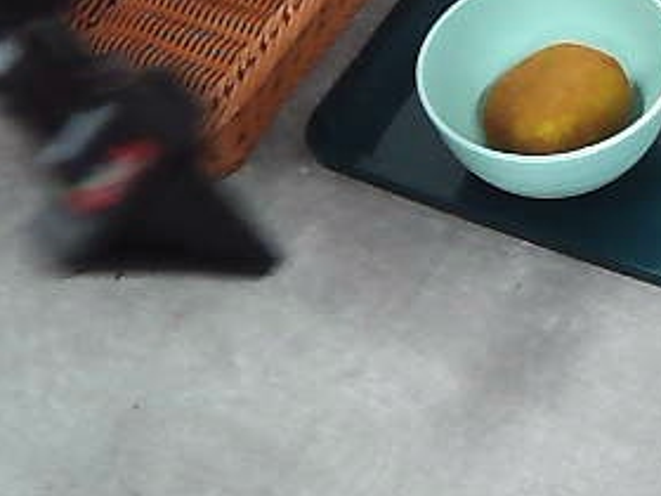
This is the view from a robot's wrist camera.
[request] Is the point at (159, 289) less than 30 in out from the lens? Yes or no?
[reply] yes
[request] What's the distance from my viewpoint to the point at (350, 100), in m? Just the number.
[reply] 0.574
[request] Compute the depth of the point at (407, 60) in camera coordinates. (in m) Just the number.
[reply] 0.581
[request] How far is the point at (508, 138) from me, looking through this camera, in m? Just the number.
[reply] 0.483
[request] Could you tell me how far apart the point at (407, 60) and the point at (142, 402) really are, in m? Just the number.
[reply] 0.228
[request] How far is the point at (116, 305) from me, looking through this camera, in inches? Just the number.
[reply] 21.0
